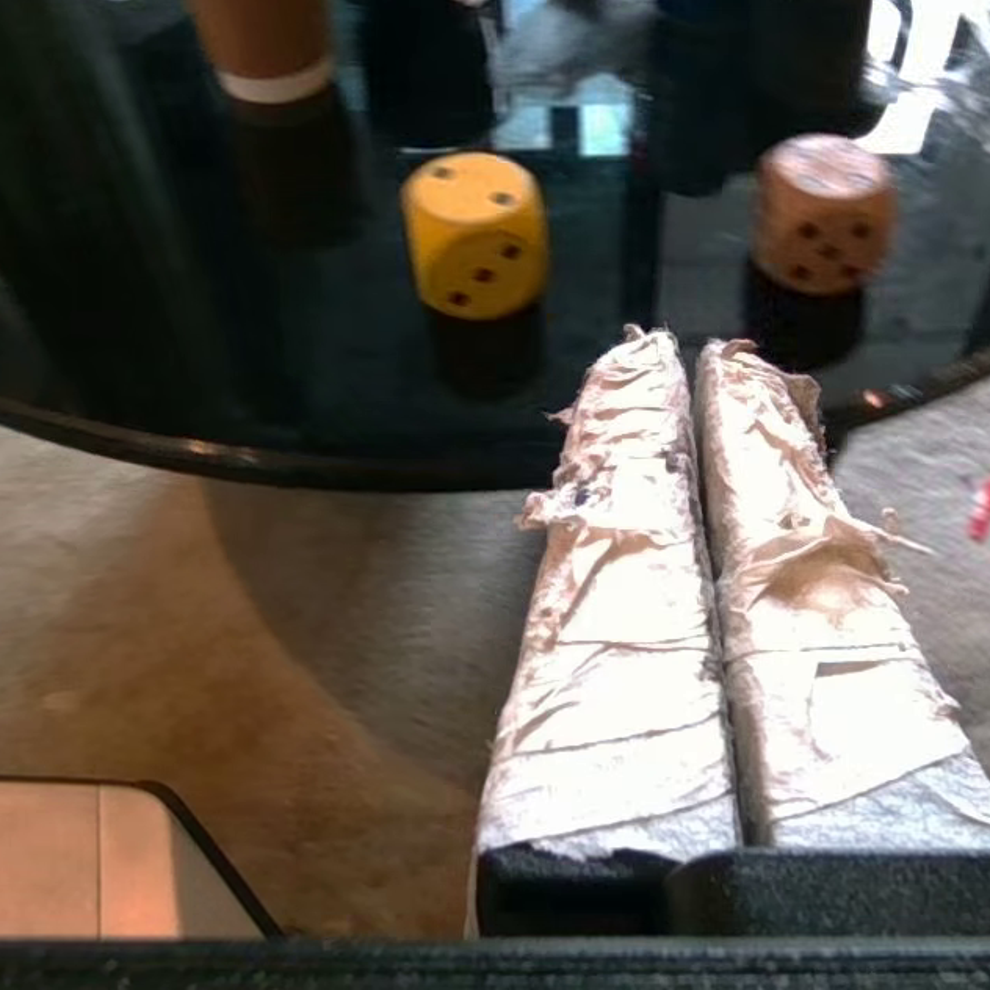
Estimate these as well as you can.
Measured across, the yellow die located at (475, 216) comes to 2in.
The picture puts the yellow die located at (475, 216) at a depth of 15in.
